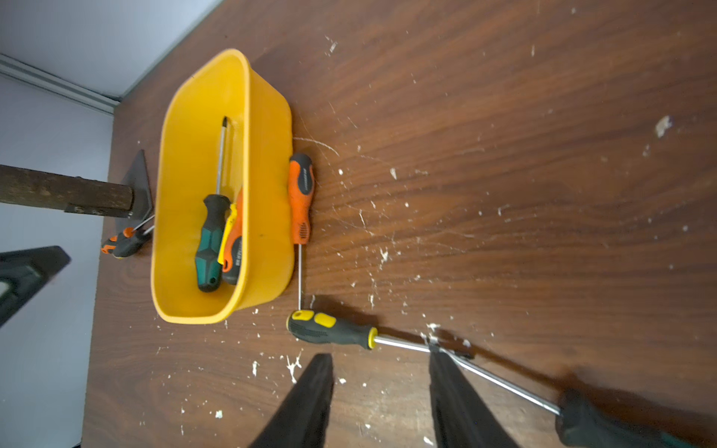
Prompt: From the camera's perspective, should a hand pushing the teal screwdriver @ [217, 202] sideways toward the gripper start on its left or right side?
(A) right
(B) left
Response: (B) left

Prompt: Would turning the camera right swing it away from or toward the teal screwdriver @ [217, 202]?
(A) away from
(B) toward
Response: (A) away from

